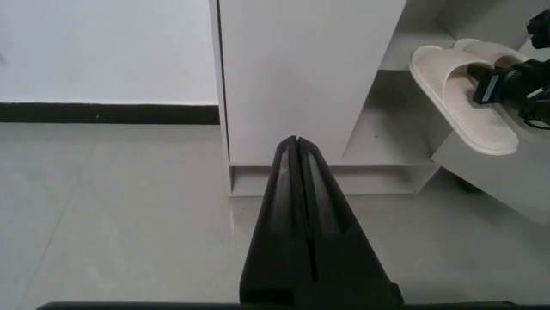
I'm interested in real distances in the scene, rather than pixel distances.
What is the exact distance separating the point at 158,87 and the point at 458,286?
90.6 cm

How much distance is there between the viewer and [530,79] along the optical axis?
1.089ft

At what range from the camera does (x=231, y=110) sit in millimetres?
496

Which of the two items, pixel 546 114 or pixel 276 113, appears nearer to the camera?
pixel 546 114

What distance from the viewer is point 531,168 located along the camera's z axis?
1.694ft

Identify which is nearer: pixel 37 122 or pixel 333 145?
pixel 333 145

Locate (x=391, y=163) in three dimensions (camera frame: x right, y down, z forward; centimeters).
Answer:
(28.2, 1.0, 67.1)

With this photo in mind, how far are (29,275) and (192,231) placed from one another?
0.340 m

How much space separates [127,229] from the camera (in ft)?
2.158

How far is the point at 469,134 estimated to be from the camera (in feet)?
1.200

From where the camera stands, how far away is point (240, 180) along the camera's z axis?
2.418ft

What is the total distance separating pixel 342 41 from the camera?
1.368ft

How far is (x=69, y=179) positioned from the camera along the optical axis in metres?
0.718

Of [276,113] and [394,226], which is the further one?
[394,226]

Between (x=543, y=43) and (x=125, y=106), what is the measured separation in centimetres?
87.0

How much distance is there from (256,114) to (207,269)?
14.32 inches

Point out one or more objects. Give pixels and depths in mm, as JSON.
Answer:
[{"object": "white slippers", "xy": [455, 86], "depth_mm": 406}]

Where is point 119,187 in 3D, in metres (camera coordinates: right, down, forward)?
(-0.396, 0.072, 0.718)
